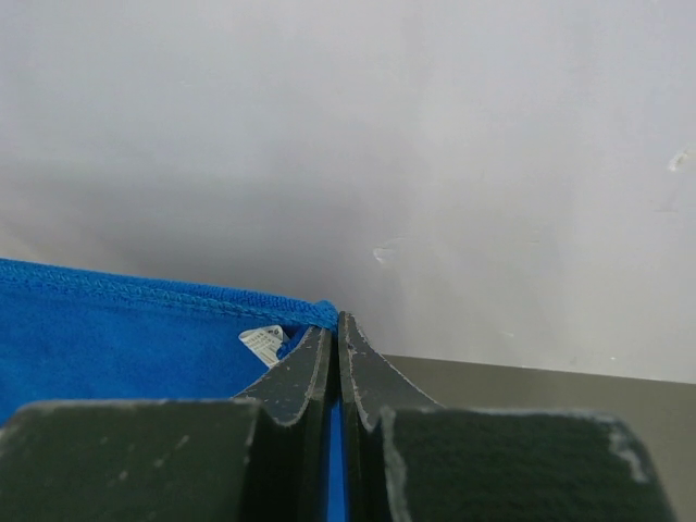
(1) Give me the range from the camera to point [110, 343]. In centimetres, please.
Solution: The depth is 18.5 centimeters.
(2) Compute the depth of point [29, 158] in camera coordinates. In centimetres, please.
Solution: Point [29, 158] sits about 26.7 centimeters away.
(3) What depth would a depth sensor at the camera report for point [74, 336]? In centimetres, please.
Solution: Looks like 18.6 centimeters.
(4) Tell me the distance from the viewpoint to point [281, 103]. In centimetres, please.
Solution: Depth: 21.3 centimeters.
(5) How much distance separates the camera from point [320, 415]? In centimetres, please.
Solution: Depth: 6.7 centimeters.
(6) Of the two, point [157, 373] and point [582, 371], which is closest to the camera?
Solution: Point [157, 373] is nearer.
